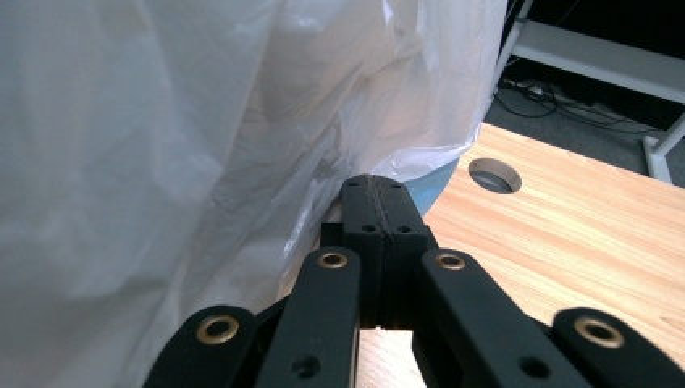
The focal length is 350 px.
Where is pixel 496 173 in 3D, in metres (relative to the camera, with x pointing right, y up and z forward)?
(0.147, 0.019, 0.331)

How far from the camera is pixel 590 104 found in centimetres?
170.7

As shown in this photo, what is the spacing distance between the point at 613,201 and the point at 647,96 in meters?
1.704

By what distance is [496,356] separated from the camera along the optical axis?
0.163ft

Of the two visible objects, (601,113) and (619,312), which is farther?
(601,113)

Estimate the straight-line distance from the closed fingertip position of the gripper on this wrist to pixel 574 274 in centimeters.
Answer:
22.6

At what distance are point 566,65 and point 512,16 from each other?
0.306m

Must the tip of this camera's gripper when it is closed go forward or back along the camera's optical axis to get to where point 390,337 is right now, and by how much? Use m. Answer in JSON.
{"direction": "forward", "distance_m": 0.102}

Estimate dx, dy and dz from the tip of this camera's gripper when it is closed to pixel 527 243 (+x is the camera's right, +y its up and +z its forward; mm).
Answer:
(137, -32, 163)

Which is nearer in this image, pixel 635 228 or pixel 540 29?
pixel 635 228

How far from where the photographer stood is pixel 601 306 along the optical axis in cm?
24.1

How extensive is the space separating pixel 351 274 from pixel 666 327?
28.2 cm

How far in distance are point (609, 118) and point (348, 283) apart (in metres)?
2.093

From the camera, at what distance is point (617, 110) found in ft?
5.413

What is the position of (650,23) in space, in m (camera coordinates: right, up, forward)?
(1.151, 0.635, 1.305)

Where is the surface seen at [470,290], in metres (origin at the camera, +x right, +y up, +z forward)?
(0.024, -0.018, 0.065)

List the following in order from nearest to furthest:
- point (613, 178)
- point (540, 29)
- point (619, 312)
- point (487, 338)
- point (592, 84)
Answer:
1. point (487, 338)
2. point (619, 312)
3. point (613, 178)
4. point (540, 29)
5. point (592, 84)

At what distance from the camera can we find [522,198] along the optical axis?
0.311 metres

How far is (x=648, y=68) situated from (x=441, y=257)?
1.803 m

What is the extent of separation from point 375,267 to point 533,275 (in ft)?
0.725

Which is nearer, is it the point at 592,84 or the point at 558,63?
the point at 558,63

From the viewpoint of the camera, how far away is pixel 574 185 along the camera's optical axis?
33.0 cm

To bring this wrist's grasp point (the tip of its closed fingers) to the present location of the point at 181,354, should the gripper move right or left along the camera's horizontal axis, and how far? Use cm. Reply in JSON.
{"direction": "left", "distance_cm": 3.3}

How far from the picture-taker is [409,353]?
0.208 metres

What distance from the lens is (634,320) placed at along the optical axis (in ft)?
0.773

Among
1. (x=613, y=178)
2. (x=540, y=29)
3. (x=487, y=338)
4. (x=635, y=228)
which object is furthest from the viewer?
(x=540, y=29)

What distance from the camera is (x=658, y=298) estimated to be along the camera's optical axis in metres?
0.250
